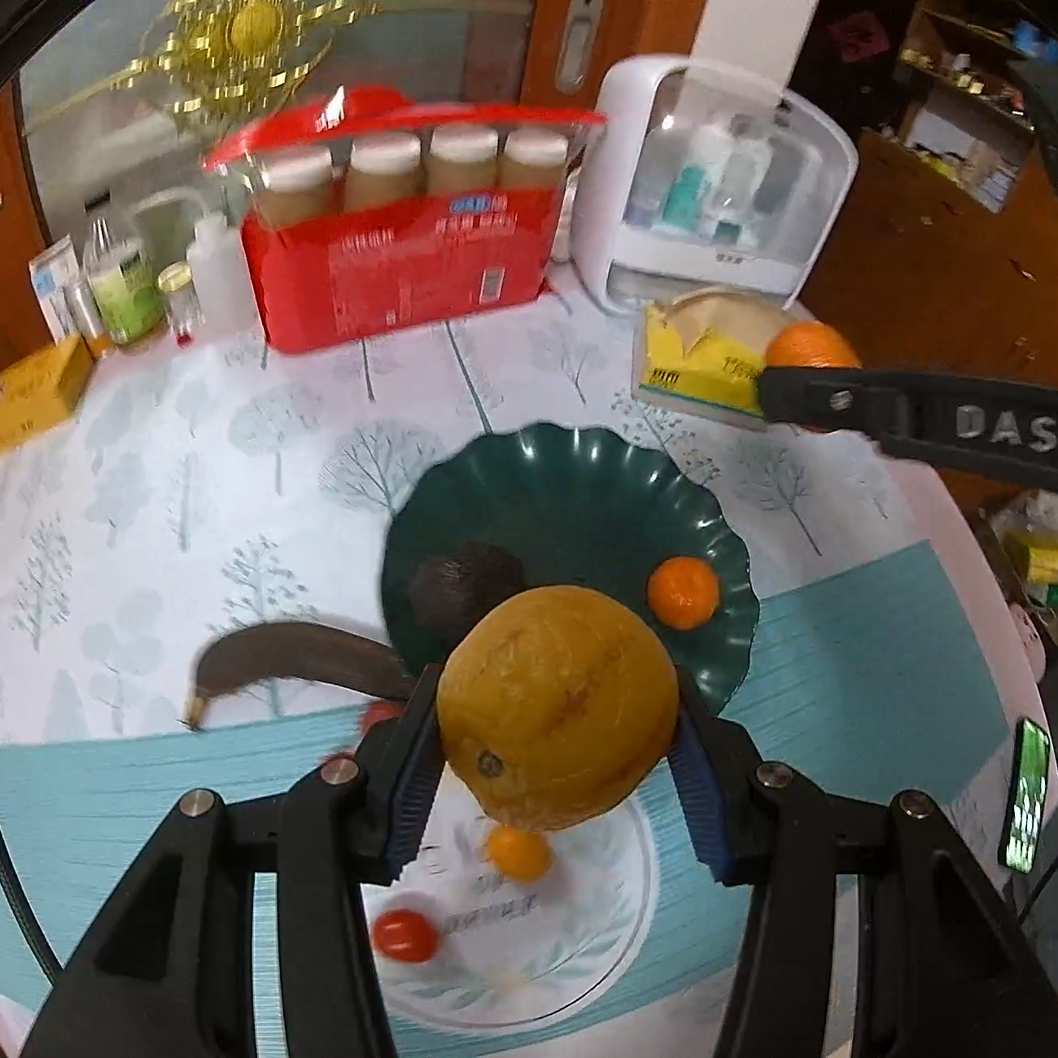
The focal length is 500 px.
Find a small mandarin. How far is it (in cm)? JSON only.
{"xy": [683, 593], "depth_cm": 29.5}
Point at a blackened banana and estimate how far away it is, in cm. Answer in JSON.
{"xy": [293, 662], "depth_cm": 24.7}
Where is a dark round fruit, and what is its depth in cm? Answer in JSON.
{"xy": [461, 577], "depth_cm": 25.4}
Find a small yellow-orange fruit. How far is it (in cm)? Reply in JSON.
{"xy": [518, 850], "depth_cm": 21.9}
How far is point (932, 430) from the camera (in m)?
0.068
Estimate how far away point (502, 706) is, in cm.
8.6
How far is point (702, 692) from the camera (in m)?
0.286
